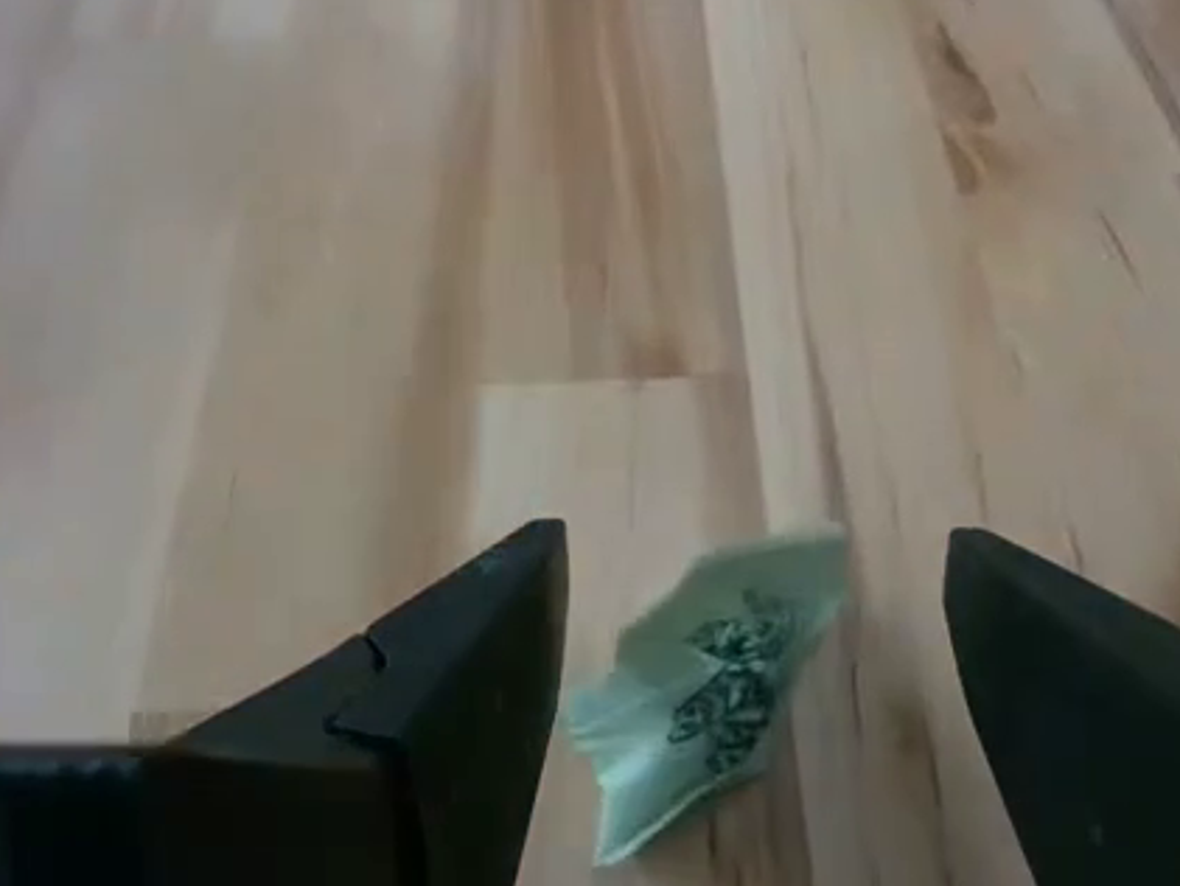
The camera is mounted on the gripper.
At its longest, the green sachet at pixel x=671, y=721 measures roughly 0.05 meters.
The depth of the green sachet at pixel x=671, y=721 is 0.12 meters.
